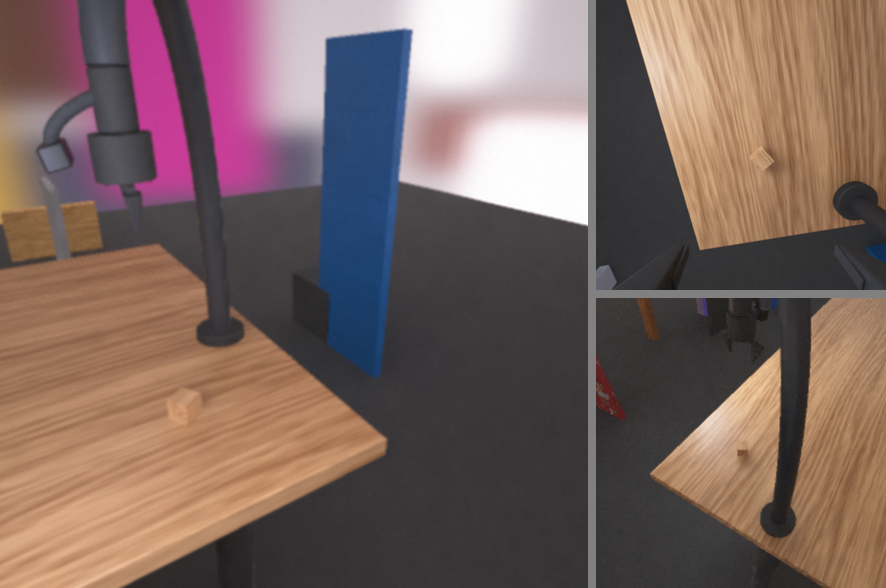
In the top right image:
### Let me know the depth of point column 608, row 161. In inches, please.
45.2 in

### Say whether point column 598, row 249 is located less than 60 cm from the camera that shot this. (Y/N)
N

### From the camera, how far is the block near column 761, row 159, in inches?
13.3 in

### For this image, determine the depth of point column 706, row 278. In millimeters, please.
1352 mm

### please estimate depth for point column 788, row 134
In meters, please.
0.365 m

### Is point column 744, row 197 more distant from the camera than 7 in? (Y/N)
Y

